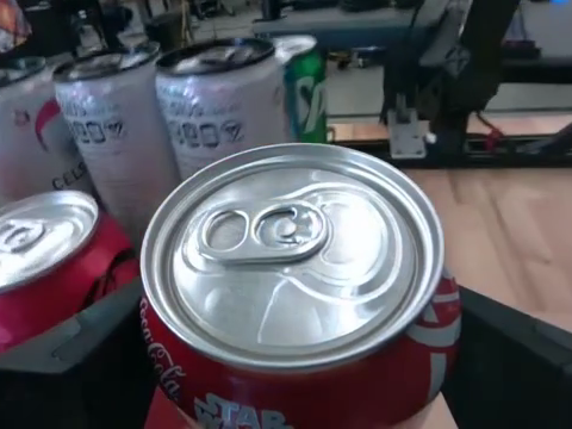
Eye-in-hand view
Is the point at (318, 399) less than 0.1 m away from where the picture was taken? Return a boolean.
Answer:
true
Is the point at (157, 354) less than 0.03 m away from where the picture was taken? Return a boolean.
Answer:
false
Is the point at (505, 222) less than 0.26 m away from where the picture was taken? Return a boolean.
Answer:
false
Is the point at (126, 26) less than 10 m away from where the picture was taken? Return a boolean.
Answer:
true
Is the point at (379, 192) less than 0.05 m away from where the picture was taken? Return a boolean.
Answer:
false
Is the point at (429, 32) less than 2 m away from where the picture was taken? Return a boolean.
Answer:
true
